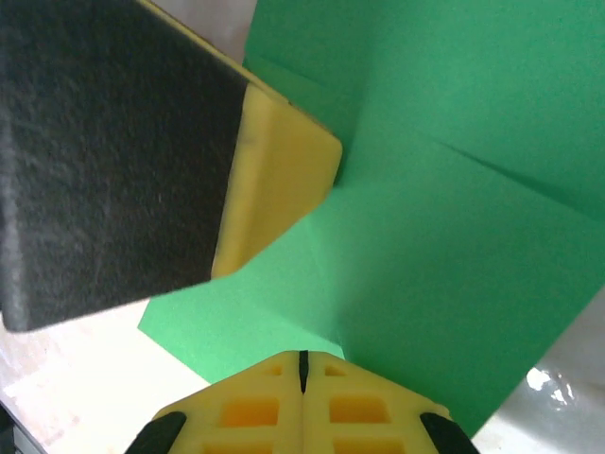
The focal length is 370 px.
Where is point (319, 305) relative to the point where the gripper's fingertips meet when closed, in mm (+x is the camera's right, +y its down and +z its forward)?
(4, -15, 10)

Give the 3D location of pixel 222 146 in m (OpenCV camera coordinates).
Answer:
(-0.012, -0.013, 0.056)

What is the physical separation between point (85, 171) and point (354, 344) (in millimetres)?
75

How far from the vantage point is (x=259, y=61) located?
9.8cm

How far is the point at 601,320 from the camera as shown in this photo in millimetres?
74

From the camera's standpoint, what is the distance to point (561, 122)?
0.07 m

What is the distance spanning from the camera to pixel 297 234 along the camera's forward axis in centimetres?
10.3

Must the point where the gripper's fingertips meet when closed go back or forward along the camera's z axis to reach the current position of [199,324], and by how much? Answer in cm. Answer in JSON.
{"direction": "forward", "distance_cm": 3.3}

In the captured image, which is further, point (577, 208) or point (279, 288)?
point (279, 288)

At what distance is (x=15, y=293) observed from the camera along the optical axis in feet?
0.15

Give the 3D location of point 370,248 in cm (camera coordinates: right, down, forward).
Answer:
(1.7, 0.4, 9.3)

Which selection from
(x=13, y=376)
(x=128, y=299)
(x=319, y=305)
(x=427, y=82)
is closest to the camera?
(x=128, y=299)

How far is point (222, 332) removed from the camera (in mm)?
122

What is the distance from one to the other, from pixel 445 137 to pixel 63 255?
74 millimetres

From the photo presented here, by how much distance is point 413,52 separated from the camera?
0.08 m

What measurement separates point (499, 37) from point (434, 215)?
0.04m

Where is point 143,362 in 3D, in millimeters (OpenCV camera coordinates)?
(-71, 58, 164)

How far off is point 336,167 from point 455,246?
3.3 cm

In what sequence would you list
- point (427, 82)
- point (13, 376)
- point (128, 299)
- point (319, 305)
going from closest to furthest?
point (128, 299)
point (427, 82)
point (319, 305)
point (13, 376)

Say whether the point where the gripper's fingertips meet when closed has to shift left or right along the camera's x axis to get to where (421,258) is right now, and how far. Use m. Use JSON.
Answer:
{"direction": "right", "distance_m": 0.027}

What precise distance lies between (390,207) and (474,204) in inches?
0.72

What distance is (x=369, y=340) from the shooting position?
0.10 metres

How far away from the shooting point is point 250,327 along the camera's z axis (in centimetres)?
11.6

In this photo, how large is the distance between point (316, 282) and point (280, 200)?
0.04 m

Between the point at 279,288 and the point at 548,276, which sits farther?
the point at 279,288

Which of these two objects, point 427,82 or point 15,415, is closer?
point 427,82

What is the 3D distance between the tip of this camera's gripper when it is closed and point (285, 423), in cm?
3.2
